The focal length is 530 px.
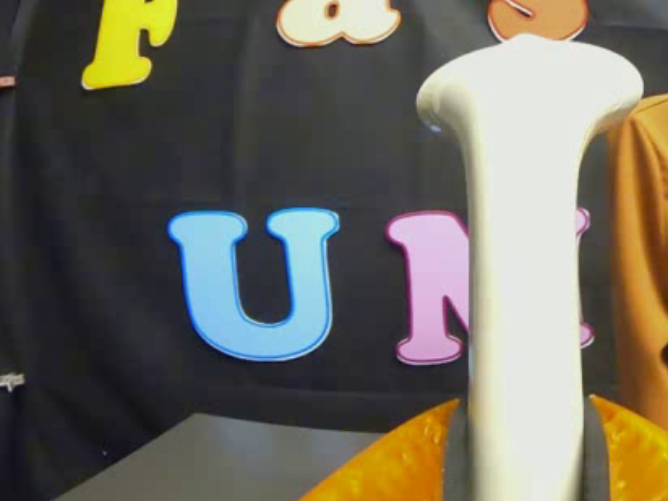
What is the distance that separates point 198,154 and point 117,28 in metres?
0.372

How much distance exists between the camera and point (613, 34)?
837 millimetres

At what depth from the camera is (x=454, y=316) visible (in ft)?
3.016

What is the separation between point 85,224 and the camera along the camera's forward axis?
0.996 metres

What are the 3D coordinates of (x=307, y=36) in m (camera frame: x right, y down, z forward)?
(-0.074, -0.445, 0.926)

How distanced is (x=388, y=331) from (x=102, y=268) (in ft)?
1.890

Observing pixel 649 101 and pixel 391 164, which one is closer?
pixel 649 101

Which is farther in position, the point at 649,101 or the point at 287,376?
the point at 287,376

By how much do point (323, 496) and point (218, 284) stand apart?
0.896 meters

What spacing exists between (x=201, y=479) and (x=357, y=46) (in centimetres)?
83.2

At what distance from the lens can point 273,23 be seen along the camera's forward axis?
0.931m

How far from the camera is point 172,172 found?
0.968 metres

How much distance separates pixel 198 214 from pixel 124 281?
22.4cm

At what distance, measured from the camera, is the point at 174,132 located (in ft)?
3.157

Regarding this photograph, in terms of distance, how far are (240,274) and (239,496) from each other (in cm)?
55.2

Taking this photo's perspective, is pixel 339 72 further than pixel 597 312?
Yes

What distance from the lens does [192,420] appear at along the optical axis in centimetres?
64.6

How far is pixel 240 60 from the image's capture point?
3.086ft

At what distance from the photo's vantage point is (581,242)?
869 mm

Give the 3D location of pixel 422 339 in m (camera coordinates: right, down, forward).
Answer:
(0.149, 0.183, 0.929)

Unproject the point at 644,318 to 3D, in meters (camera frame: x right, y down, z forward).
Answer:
(0.232, 0.068, 0.357)

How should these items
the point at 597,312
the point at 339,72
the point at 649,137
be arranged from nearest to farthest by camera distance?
the point at 649,137
the point at 597,312
the point at 339,72

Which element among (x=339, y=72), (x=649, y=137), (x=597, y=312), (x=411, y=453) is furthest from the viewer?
(x=339, y=72)
